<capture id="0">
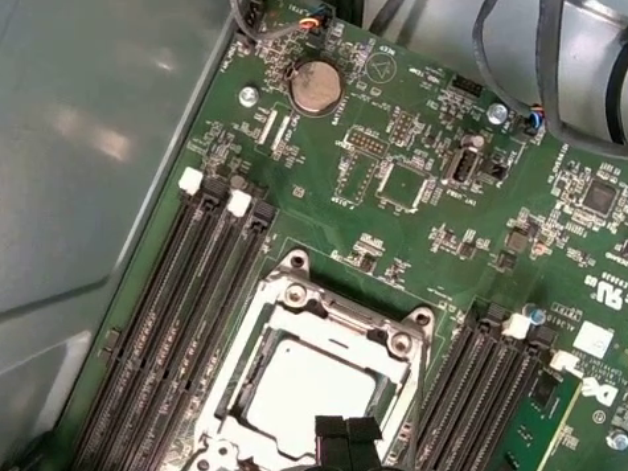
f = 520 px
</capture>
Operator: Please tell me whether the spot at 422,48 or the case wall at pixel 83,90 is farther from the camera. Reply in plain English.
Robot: Farther: the spot at 422,48
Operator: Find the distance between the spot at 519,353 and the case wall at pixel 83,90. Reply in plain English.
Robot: The distance is about 179 mm.
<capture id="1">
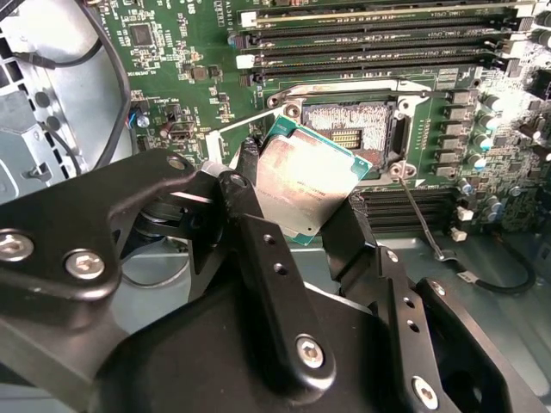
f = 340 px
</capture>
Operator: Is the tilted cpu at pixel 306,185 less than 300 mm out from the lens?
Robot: yes
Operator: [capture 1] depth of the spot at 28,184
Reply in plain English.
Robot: Estimated at 158 mm.
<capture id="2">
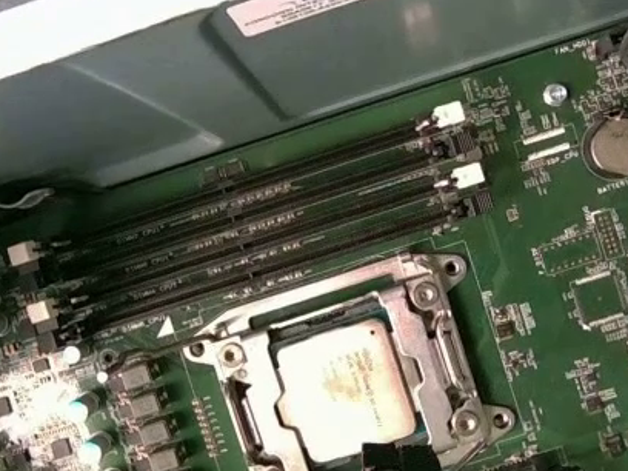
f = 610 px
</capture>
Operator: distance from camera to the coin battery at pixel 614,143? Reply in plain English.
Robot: About 197 mm from the camera.
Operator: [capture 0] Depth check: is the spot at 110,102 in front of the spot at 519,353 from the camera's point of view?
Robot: yes
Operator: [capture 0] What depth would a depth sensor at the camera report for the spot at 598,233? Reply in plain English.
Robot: 211 mm.
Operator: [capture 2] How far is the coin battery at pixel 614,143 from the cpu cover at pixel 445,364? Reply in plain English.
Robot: I'd say 94 mm.
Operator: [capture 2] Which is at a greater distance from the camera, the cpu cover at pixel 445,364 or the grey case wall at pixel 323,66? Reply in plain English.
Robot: The cpu cover is the more distant one.
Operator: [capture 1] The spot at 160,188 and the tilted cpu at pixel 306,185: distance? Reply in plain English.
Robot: About 67 mm.
